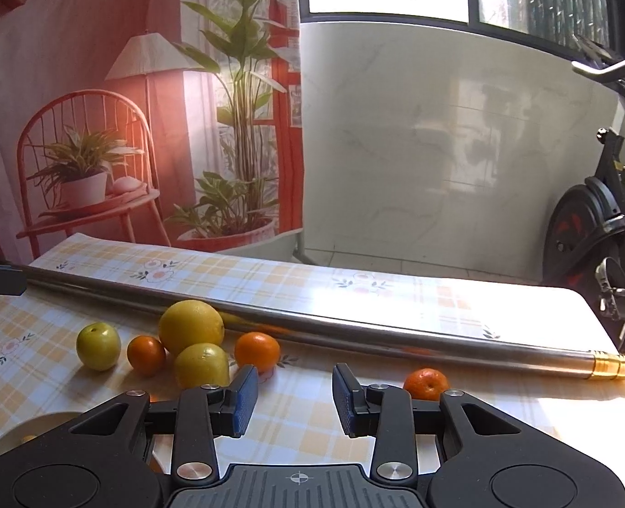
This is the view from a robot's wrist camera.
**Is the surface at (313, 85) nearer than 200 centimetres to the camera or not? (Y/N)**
Y

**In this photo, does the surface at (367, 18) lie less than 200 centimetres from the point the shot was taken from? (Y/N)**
Y

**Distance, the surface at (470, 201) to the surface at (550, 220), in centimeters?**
Just about 35.3 centimetres.

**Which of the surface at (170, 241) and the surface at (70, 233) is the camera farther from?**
The surface at (170, 241) lies farther out.

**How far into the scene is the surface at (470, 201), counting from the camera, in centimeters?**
128.2 centimetres from the camera.

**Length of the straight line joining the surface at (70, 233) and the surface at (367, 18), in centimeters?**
My estimate is 129.9 centimetres.

